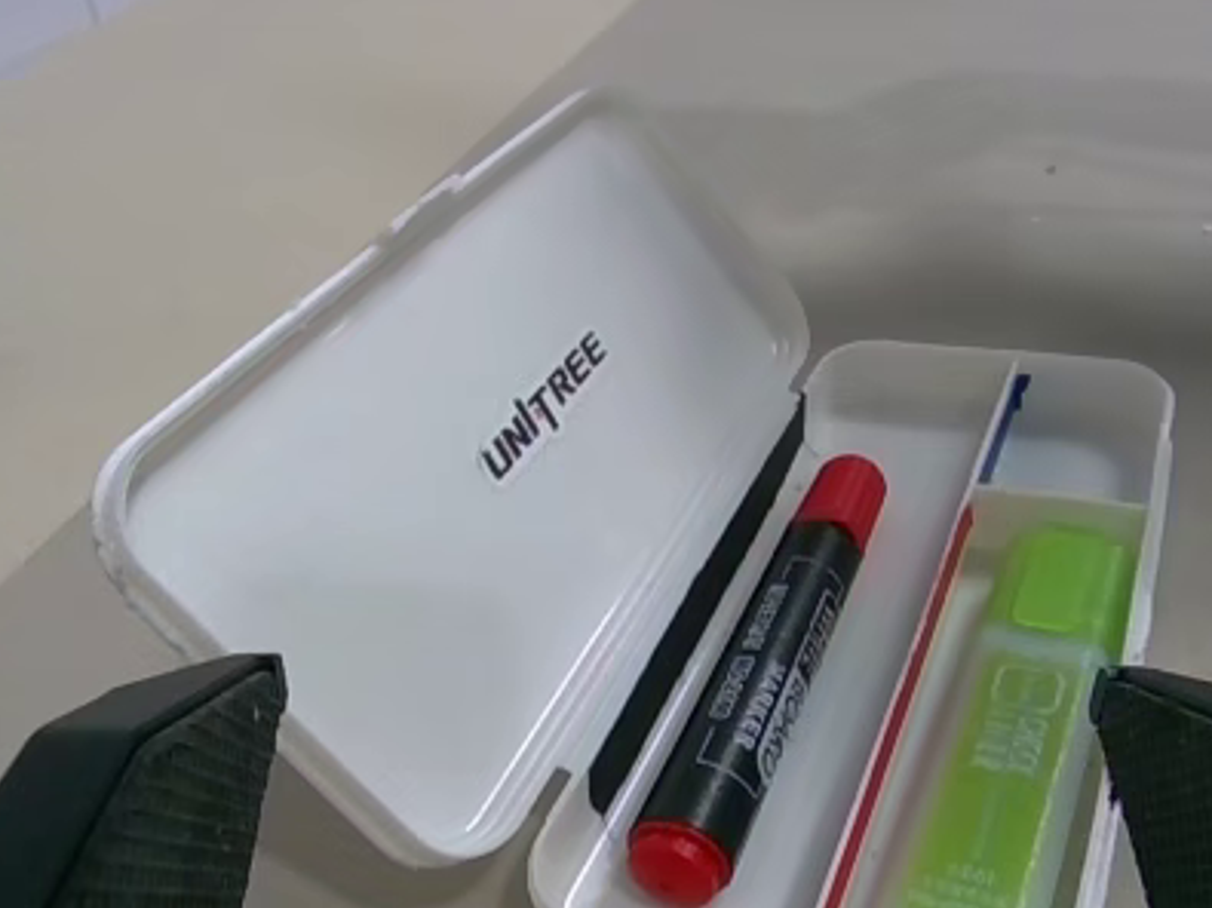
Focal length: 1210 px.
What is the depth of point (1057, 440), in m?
0.292
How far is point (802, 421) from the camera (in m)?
0.298
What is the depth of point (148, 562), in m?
0.170
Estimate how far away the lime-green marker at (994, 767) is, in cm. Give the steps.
Physical size ~ 2.2 cm
Opposite edges: (948, 752), (1076, 795)
Size in the image = sqrt((1076 - 948)**2 + (795 - 752)**2) = 135 px
Distance from the camera = focal length * physical size / size in the image = 1210 * 2.2 / 135 = 19.7 cm
